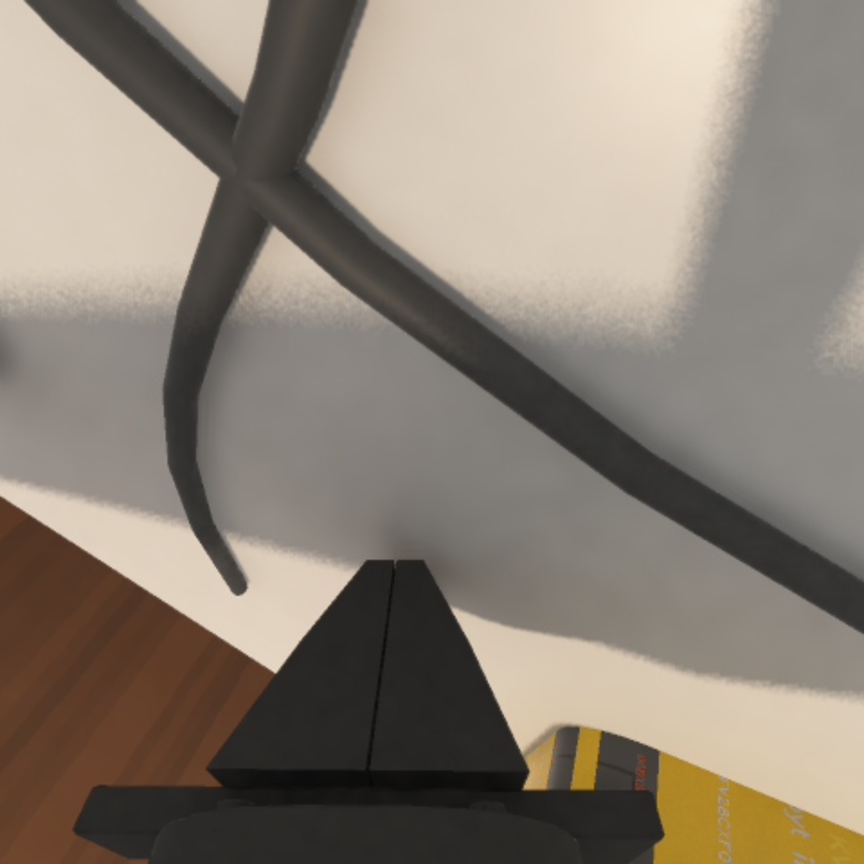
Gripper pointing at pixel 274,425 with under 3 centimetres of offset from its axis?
No.
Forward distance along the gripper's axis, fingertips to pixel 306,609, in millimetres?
Roughly 32 millimetres.
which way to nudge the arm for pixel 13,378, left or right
Left.
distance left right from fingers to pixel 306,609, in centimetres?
4.2 centimetres left.
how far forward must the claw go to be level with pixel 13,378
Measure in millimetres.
Roughly 40 millimetres.
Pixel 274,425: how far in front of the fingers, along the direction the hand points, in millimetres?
Roughly 7 millimetres.
